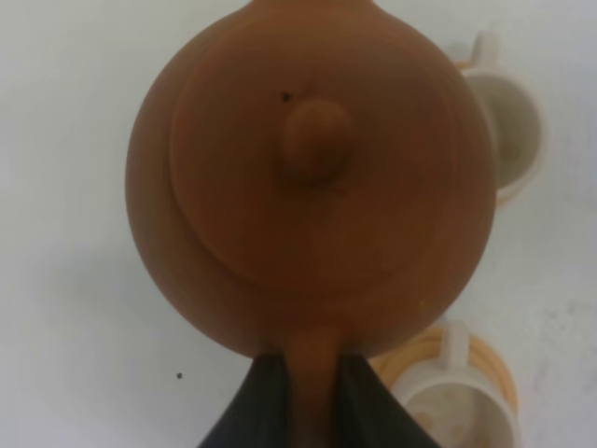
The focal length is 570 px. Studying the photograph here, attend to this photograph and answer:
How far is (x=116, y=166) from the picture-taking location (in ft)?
0.956

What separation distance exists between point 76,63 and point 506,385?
0.848 feet

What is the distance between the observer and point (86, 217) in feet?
0.977

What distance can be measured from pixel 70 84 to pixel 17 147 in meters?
0.045

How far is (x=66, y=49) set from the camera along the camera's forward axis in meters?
0.289

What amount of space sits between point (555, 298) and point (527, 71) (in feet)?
0.326

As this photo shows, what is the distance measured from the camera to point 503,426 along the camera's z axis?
25.2 centimetres

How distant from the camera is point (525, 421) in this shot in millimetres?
259

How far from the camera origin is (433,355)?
249 millimetres

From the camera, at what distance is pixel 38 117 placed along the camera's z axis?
296mm

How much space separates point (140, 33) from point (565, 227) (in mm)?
219

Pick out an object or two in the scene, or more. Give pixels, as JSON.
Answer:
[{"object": "knob", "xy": [315, 140]}]

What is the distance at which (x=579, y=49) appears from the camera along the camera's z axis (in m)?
0.239

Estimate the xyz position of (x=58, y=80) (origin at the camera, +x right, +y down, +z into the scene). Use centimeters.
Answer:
(-12.1, -7.3, 29.2)

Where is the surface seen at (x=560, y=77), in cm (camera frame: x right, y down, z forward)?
(11.1, -6.2, 24.2)
